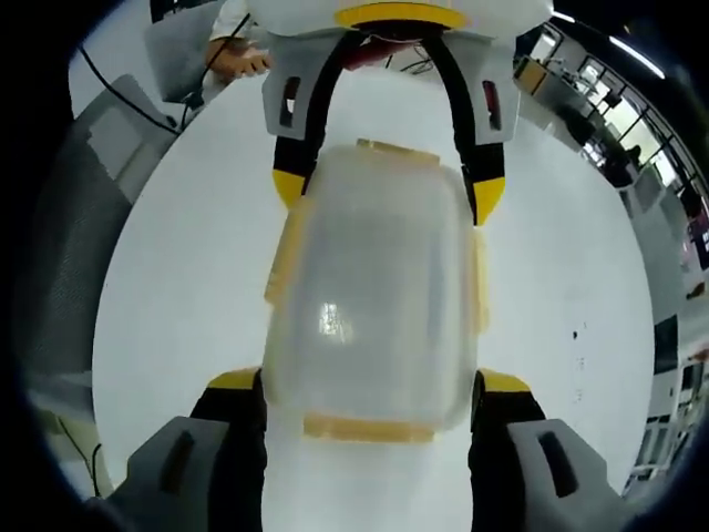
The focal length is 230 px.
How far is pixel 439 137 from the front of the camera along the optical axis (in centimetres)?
27.7

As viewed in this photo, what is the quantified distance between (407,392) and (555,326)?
21.4 cm

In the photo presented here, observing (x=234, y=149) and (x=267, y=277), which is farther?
(x=234, y=149)

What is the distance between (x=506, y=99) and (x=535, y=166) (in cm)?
35.6

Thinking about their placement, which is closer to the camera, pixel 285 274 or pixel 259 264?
pixel 285 274

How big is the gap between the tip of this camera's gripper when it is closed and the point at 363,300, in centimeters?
4.0

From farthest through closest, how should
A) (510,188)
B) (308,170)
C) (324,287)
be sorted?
(510,188)
(324,287)
(308,170)

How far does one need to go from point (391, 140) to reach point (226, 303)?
0.256 meters

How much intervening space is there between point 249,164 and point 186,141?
0.484ft

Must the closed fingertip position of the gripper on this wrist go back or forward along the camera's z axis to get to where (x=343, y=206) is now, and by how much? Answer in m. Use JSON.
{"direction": "forward", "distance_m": 0.028}

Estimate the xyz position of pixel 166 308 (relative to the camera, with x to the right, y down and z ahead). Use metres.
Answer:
(-0.180, 0.036, 0.158)

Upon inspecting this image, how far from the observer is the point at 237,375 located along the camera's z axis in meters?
0.087

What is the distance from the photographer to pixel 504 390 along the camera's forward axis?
0.077 m

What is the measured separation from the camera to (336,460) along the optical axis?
136mm

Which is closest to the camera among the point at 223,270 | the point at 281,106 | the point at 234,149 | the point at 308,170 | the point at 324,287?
the point at 281,106

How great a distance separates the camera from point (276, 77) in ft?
0.239

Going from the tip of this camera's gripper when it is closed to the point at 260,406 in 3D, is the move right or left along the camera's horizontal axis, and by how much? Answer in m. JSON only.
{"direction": "left", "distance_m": 0.054}

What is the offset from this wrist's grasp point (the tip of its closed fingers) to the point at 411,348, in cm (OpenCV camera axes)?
(1.7, -0.9, 0.3)

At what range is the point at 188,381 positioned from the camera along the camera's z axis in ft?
0.459

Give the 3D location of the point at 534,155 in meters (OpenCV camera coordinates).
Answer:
(0.327, -0.216, 0.320)

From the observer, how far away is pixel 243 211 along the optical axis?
20.0 cm

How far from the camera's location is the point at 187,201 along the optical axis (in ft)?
0.647

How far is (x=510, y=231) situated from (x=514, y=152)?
0.193m

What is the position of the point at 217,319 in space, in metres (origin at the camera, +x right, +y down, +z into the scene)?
(-0.119, 0.041, 0.163)

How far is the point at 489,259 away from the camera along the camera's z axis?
0.215 meters

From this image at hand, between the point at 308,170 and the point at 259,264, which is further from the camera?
the point at 259,264
